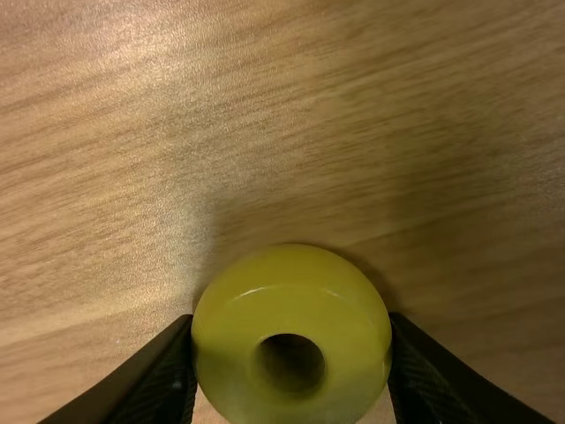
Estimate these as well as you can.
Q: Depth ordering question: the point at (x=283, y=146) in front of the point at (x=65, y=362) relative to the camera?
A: Yes.
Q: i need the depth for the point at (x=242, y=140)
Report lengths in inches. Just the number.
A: 3.2
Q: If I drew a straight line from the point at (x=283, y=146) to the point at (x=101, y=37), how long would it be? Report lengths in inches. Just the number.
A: 1.9
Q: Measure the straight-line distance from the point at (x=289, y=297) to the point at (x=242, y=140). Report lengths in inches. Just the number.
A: 1.5
